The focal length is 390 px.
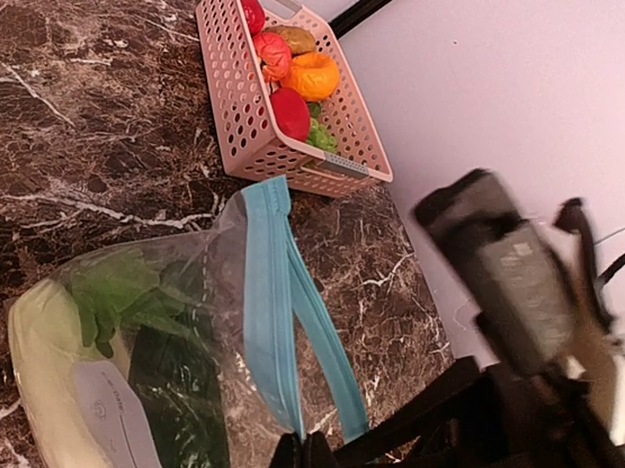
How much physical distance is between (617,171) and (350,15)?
23.28 inches

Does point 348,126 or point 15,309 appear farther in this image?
point 348,126

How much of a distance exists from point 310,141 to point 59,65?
0.264 meters

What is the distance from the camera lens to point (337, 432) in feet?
1.135

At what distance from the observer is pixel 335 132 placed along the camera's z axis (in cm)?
52.6

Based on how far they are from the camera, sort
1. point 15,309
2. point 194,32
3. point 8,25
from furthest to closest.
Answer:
1. point 194,32
2. point 8,25
3. point 15,309

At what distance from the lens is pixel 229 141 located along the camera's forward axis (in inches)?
14.35

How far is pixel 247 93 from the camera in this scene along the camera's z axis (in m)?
0.349

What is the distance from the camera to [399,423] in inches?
5.41

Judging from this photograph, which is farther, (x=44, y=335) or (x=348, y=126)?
(x=348, y=126)

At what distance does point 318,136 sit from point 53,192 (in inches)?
10.68

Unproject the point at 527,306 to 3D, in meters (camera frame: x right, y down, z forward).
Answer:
(0.050, 0.017, 0.080)

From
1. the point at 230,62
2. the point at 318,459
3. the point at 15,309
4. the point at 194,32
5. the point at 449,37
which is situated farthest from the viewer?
the point at 449,37

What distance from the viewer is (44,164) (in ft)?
0.751

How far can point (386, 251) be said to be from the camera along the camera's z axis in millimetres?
568

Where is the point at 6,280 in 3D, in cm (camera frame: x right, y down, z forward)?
(-18.7, 2.8, 18.4)

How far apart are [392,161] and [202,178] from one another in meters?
0.478

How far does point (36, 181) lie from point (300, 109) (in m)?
0.252

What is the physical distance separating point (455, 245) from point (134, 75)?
1.161 feet

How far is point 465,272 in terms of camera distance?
0.081m

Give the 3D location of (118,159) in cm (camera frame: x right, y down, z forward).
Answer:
(-15.6, -6.2, 28.2)

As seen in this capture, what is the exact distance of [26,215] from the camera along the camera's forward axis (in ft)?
0.682

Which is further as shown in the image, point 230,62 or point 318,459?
point 230,62
